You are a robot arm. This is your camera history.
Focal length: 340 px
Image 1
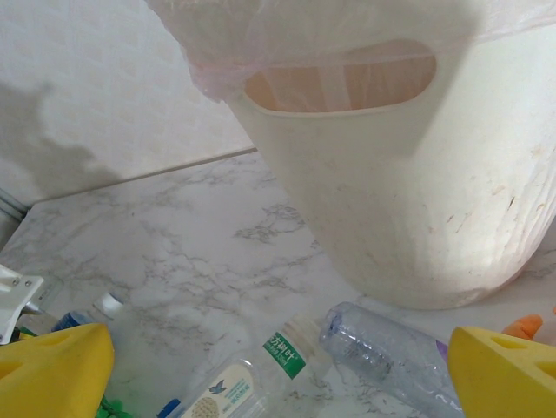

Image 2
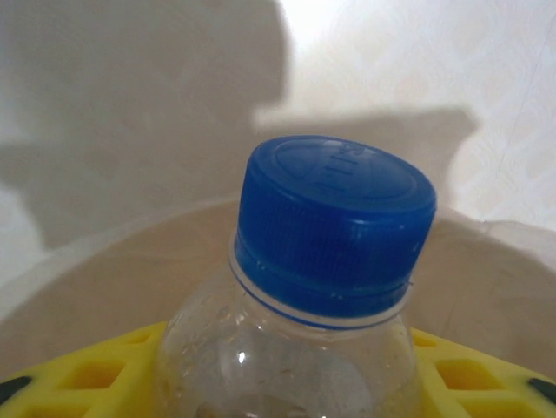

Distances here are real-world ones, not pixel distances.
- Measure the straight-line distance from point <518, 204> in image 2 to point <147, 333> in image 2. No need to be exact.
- That's roughly 0.34 meters.
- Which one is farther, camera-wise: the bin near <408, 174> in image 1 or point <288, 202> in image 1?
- Point <288, 202> in image 1, by depth.
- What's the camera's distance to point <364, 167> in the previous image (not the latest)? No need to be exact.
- Approximately 0.17 meters.
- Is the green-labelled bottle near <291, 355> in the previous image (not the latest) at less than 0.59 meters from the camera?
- Yes
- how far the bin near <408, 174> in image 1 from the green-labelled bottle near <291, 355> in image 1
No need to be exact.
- I get 0.20 meters.
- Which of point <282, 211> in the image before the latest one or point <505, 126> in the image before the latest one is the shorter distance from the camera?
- Point <505, 126> in the image before the latest one is closest.
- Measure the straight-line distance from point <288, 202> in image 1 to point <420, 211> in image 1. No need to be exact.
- My estimate is 0.29 meters.
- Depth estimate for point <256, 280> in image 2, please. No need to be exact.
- Somewhere near 0.07 meters.
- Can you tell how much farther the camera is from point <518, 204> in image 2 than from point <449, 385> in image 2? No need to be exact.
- Around 0.24 meters, I think.
